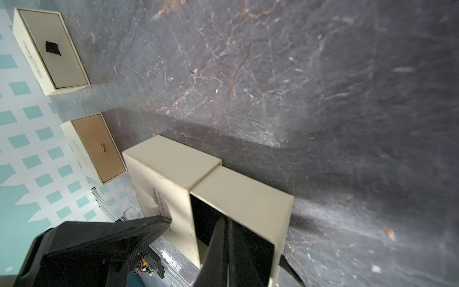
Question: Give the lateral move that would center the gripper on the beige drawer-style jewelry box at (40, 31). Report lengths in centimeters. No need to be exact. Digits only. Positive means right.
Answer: -21

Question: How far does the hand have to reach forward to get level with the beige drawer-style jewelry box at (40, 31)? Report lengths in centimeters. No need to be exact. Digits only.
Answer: 14

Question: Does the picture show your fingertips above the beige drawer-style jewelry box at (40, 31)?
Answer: no

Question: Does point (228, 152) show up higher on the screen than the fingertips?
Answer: yes

